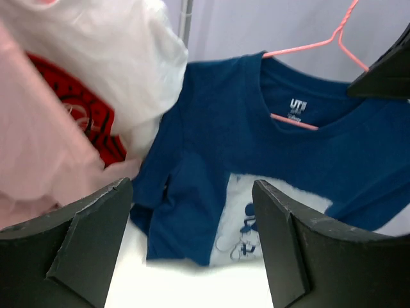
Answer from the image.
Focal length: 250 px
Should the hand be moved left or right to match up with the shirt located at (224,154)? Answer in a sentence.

For the shirt located at (224,154), it's right.

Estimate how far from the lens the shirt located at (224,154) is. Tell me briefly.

0.394 m.

